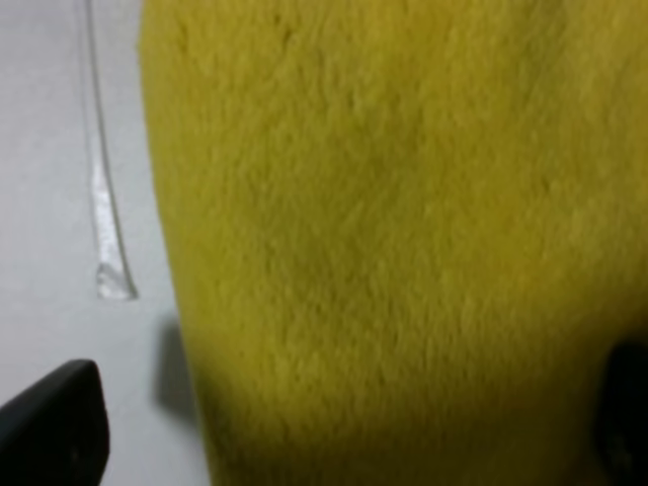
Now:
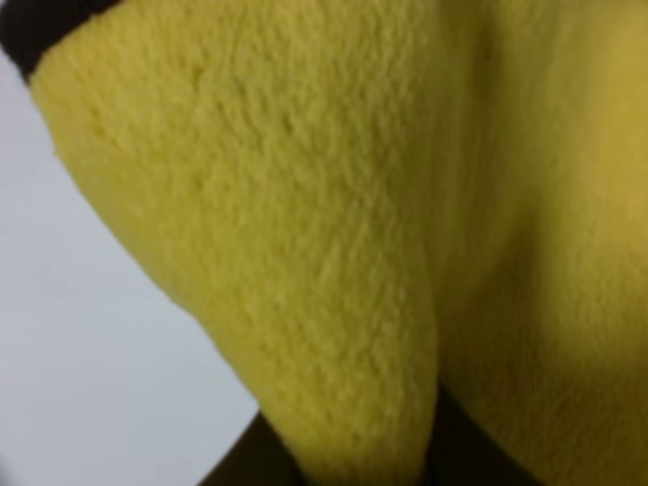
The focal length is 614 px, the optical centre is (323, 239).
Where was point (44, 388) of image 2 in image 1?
out of view
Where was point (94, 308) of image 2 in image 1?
out of view
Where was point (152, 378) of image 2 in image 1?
out of view
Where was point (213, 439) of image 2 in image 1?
out of view
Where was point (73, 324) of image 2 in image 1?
out of view
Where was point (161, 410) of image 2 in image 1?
out of view
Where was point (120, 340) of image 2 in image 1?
out of view
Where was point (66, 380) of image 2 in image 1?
out of view
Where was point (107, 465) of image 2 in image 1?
out of view
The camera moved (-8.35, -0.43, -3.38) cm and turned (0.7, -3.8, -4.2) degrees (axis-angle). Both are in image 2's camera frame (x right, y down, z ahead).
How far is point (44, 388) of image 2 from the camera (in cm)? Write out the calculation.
Same point in image 1: out of view, so can't triangulate
Estimated depth ≈ 21.8 cm
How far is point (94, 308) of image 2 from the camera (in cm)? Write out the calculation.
Same point in image 1: out of view, so can't triangulate
Estimated depth ≈ 20.8 cm
